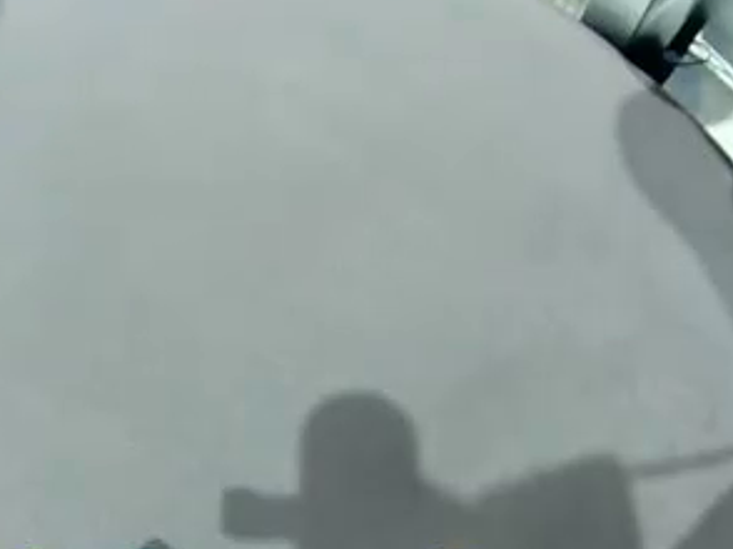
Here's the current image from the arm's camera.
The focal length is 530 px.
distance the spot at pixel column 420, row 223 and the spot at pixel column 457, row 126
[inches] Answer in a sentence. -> In the real scene, the spot at pixel column 420, row 223 and the spot at pixel column 457, row 126 are separated by 3.9 inches, point to point.
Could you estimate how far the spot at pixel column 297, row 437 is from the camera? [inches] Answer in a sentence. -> The depth of the spot at pixel column 297, row 437 is 12.4 inches.
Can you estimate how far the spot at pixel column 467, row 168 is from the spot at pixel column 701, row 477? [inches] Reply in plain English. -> Straight-line distance, the spot at pixel column 701, row 477 to the spot at pixel column 467, row 168: 11.8 inches.
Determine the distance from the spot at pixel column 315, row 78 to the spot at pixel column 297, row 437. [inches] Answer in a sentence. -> The estimated distance from the spot at pixel column 297, row 437 to the spot at pixel column 315, row 78 is 11.4 inches.
